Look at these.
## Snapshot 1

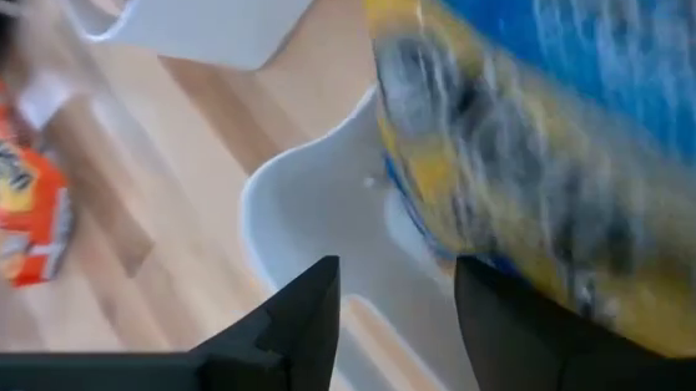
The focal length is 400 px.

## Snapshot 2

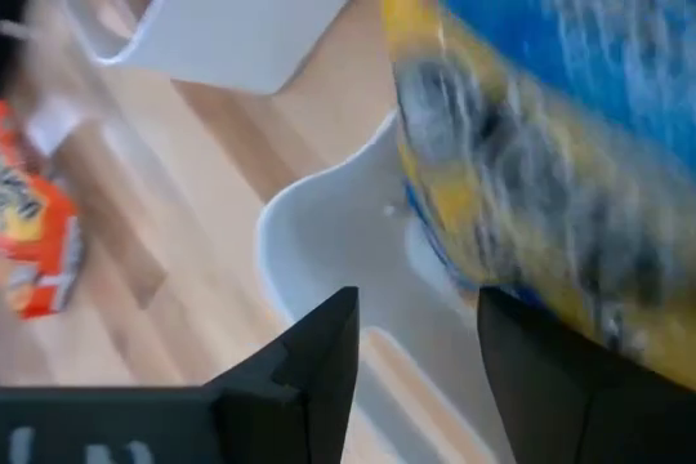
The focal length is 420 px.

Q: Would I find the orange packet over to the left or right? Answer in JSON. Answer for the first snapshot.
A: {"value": "left"}
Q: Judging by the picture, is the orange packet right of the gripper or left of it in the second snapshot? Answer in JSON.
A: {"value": "left"}
